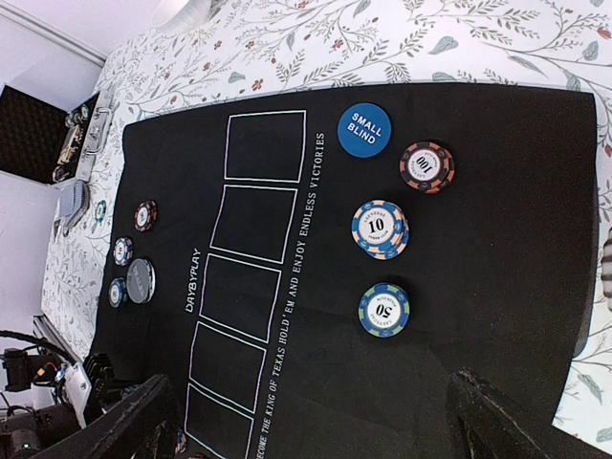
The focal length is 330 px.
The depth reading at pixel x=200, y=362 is 0.33 meters.
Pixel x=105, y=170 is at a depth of 0.52 meters.
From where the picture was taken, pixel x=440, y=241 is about 0.23 meters away.
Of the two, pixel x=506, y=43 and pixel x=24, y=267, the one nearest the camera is pixel x=506, y=43.
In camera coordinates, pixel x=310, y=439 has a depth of 0.25 meters.
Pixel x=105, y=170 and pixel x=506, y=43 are 0.63 meters apart.
